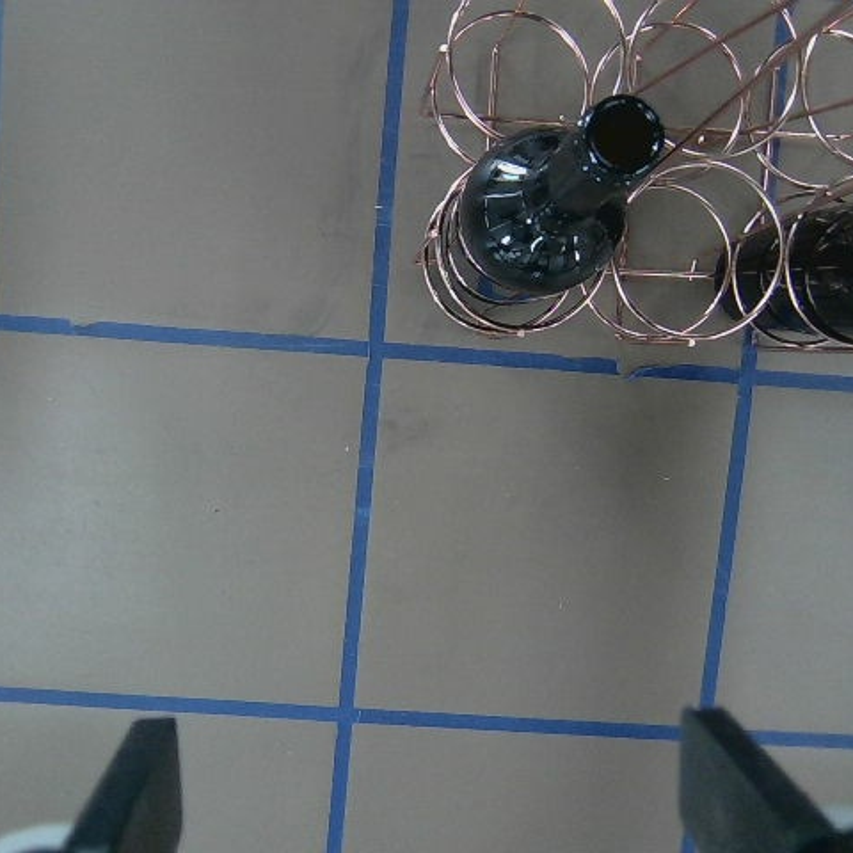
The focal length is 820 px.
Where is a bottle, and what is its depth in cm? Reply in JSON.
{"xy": [542, 208], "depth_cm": 32.7}
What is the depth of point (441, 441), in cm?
52.3
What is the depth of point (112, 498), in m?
0.521
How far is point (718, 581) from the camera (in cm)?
53.7
